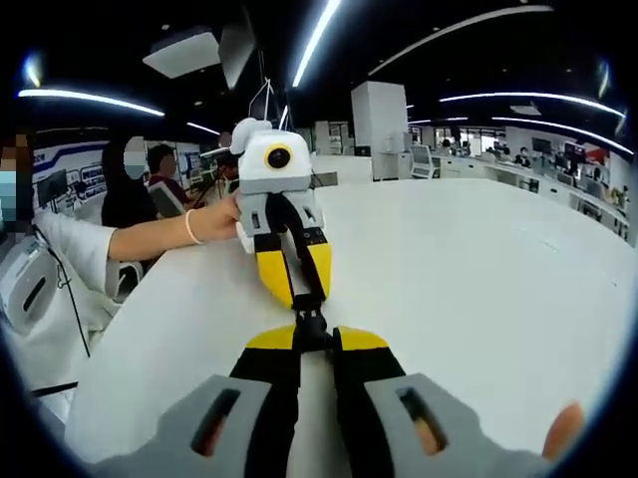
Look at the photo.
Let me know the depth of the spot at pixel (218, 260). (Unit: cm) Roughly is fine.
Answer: about 23 centimetres
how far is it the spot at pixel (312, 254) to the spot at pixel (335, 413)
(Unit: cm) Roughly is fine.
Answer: about 12 centimetres
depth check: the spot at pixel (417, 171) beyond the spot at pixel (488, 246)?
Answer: yes
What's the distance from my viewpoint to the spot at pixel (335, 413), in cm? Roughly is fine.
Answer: about 7 centimetres
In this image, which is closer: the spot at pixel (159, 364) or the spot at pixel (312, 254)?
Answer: the spot at pixel (159, 364)
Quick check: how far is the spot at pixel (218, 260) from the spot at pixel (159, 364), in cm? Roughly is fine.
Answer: about 15 centimetres
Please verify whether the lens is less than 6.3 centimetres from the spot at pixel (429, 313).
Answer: no
